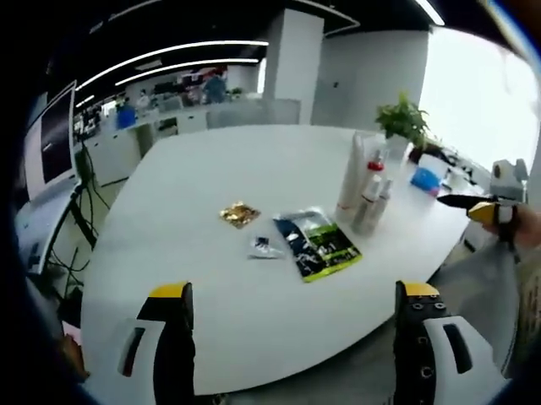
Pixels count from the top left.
Estimate how far from the lens the spot at (221, 281) is.
A: 23.5cm
B: 6.3cm
C: 45.4cm
D: 12.2cm
A
Length of the straight line joining the spot at (332, 215) and the spot at (297, 195)?
A: 38.3cm
B: 5.2cm
C: 19.7cm
D: 10.1cm
D
Are the camera and the spot at (360, 166) separated by more than 54cm?
A: No
B: Yes
A
Determine whether the spot at (332, 215) or the spot at (368, 100) is closer to the camera.
A: the spot at (368, 100)
B: the spot at (332, 215)
B
What distance is there between the spot at (162, 300) and the spot at (368, 100)?
A: 124.8cm
B: 303.1cm
C: 80.1cm
D: 194.5cm
B
